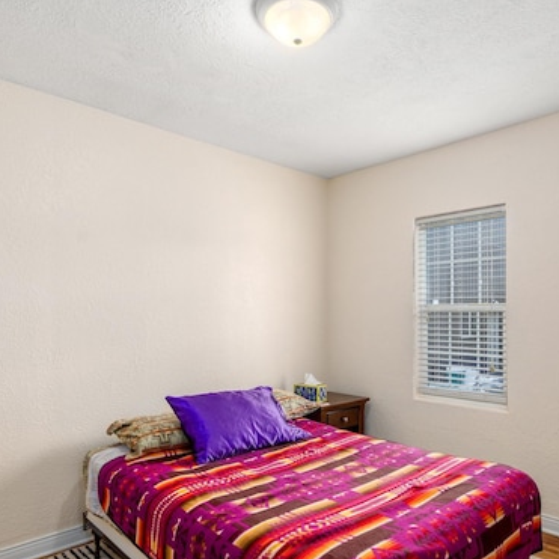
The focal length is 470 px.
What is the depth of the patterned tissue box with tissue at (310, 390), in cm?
365.0
